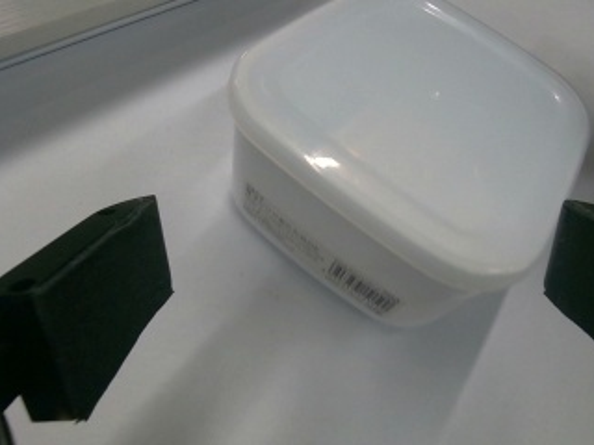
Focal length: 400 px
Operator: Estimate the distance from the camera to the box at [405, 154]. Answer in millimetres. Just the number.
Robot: 123
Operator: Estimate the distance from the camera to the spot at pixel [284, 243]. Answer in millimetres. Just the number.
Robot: 158
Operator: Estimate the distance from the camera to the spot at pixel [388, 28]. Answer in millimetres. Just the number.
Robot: 154
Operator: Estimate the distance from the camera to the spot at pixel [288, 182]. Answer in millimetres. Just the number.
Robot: 129
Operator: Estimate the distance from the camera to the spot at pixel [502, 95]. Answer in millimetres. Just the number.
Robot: 148
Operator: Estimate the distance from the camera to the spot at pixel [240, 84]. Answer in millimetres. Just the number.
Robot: 125
